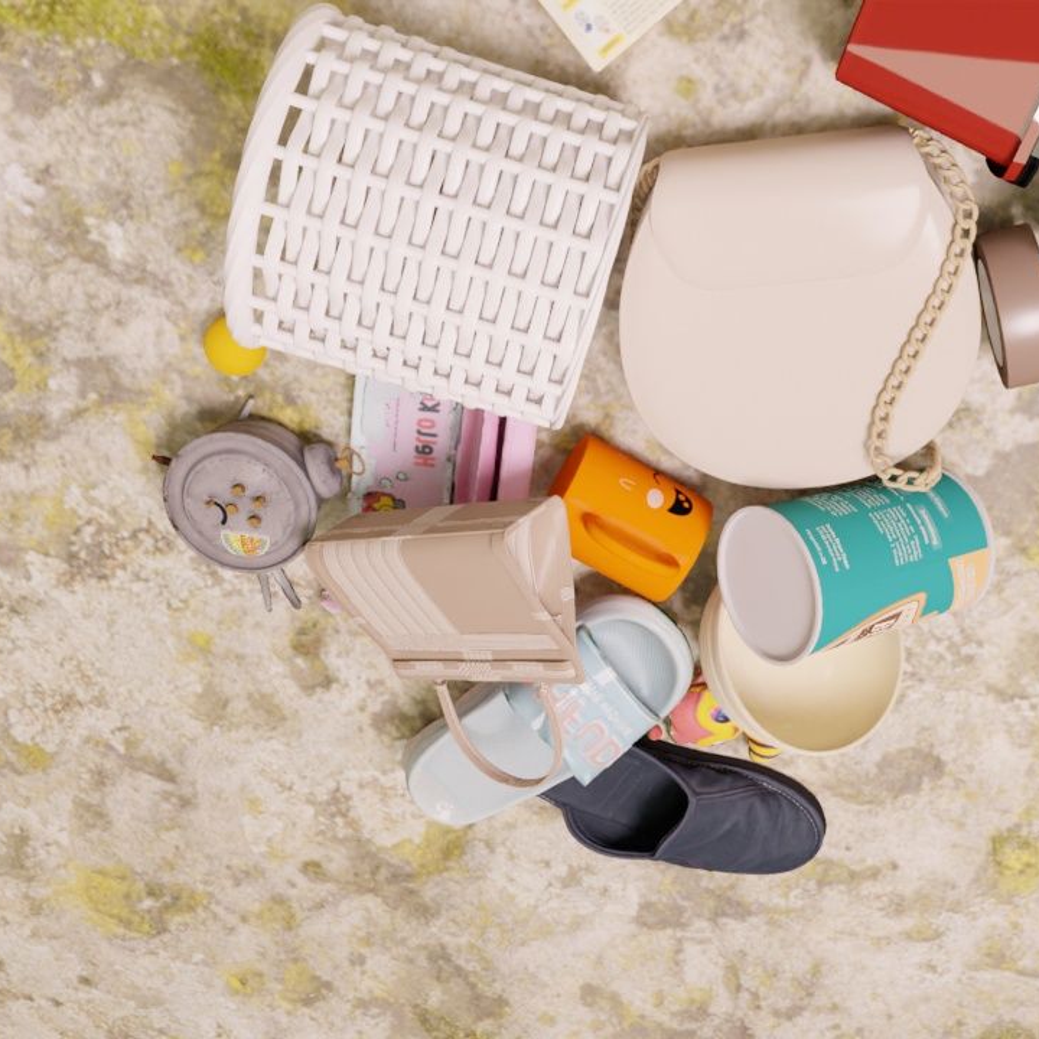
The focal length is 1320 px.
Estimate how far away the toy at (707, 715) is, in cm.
98.4
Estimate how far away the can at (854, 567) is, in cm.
83.8
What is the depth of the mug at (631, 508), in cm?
86.8
